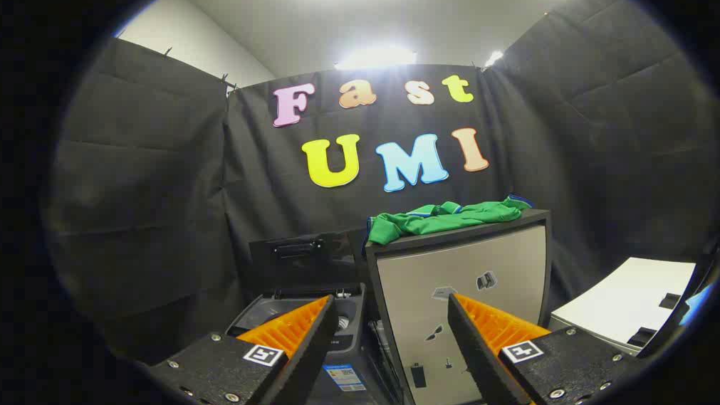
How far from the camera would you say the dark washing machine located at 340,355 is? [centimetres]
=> 37.0 centimetres
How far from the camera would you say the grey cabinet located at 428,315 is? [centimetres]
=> 41.2 centimetres
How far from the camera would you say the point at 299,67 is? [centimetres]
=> 240.1 centimetres
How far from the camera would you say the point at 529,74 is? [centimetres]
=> 86.6 centimetres
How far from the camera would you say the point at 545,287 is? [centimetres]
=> 36.5 centimetres
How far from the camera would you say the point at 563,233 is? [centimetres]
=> 80.8 centimetres
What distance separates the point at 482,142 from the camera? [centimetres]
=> 123.5 centimetres
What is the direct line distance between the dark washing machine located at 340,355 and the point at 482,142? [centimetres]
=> 140.3 centimetres
